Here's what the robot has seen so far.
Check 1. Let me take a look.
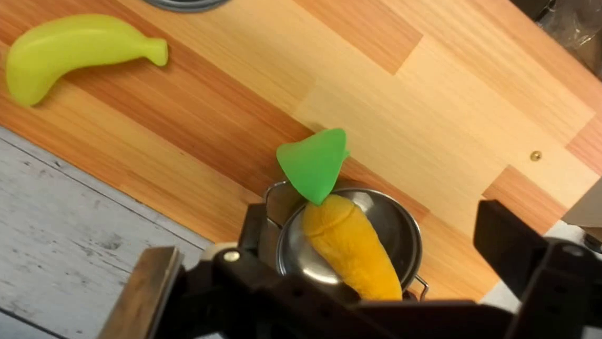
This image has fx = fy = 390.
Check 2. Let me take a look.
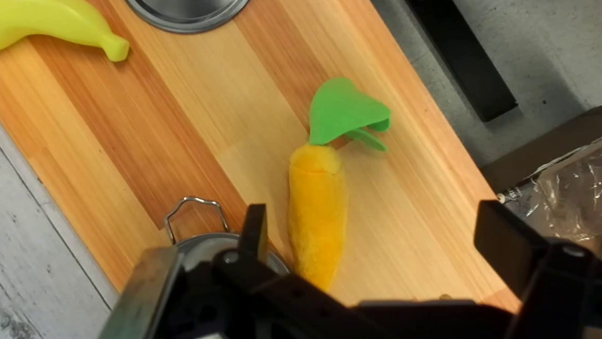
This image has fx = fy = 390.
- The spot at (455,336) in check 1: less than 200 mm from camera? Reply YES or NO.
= YES.
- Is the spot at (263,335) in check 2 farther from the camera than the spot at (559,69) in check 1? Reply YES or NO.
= NO.
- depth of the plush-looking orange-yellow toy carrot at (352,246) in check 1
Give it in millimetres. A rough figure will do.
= 249
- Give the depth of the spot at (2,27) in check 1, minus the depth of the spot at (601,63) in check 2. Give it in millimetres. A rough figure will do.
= -536
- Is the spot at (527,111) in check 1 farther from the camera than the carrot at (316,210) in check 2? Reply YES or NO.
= YES.
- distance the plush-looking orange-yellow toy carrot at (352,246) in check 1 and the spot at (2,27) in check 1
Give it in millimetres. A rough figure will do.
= 260
